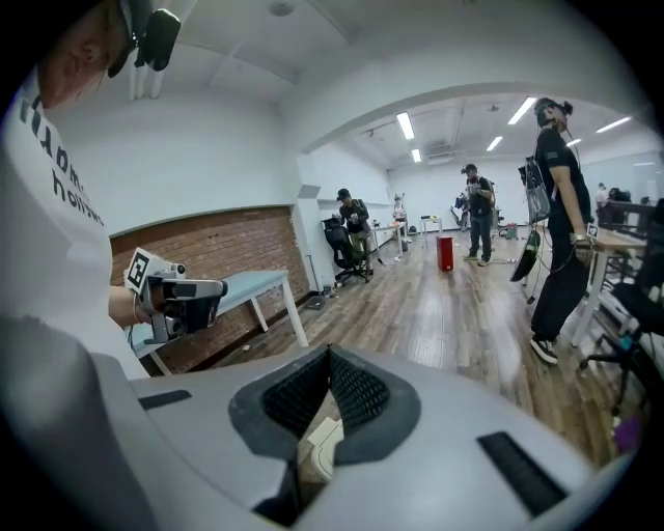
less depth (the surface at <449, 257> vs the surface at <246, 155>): the surface at <246, 155>
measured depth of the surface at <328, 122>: 151 centimeters
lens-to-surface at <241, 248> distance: 161 centimeters
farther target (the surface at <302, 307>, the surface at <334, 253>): the surface at <334, 253>
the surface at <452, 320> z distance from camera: 119 centimeters
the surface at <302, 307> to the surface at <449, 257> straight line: 241 centimeters
